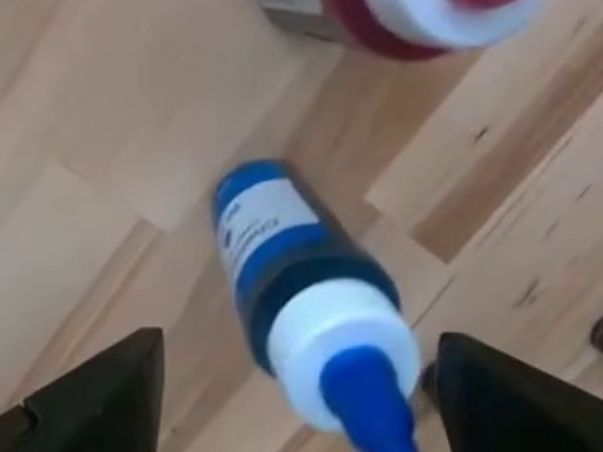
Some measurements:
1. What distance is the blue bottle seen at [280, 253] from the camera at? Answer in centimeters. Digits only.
12.9
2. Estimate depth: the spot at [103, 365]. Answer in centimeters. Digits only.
8.6
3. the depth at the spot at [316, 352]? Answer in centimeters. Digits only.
10.8
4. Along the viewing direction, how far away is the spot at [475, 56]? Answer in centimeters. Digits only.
20.0
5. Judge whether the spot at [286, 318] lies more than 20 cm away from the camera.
No
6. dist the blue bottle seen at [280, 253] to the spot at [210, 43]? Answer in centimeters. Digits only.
8.0
